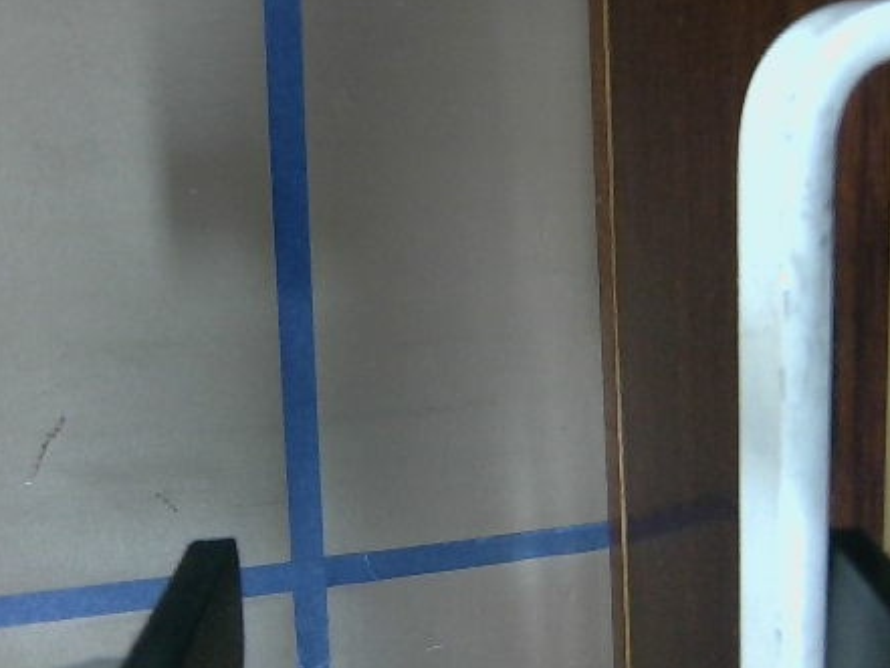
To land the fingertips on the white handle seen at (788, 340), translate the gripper 1 inch to the right, 2 inches up and 1 inch back.
